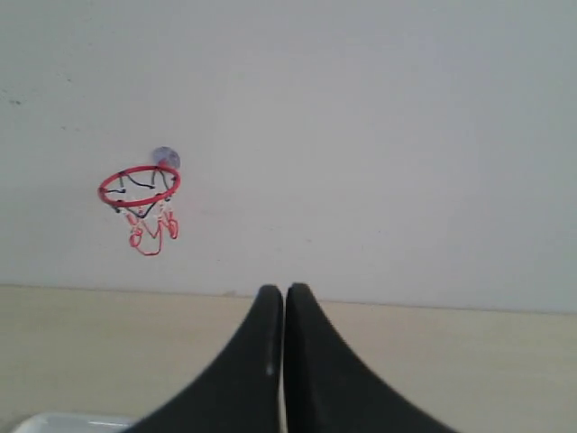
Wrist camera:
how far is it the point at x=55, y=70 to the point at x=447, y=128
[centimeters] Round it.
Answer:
54 centimeters
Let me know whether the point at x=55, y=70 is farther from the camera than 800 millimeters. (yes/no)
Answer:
No
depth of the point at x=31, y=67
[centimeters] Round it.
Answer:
63 centimeters
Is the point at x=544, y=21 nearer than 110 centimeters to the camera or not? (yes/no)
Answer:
Yes
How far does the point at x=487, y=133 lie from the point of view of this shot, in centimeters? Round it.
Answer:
56 centimeters
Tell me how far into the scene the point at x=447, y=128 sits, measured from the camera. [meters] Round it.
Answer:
0.56 meters
